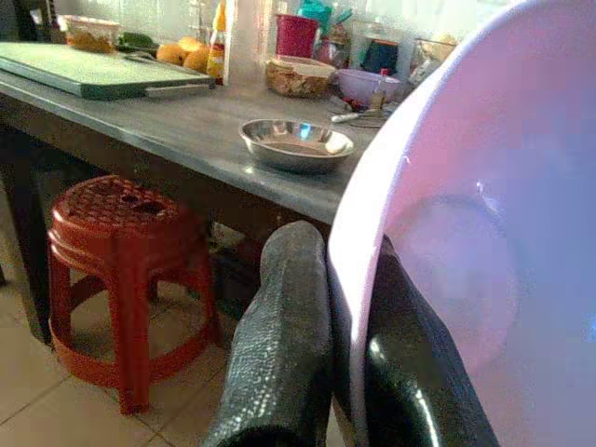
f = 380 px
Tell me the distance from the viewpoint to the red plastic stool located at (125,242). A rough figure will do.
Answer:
Approx. 67 cm
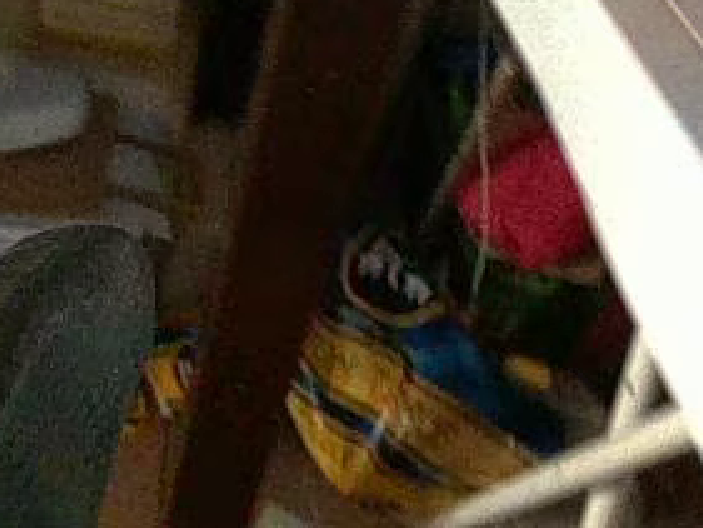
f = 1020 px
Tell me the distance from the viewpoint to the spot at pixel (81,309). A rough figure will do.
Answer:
Approx. 8 cm
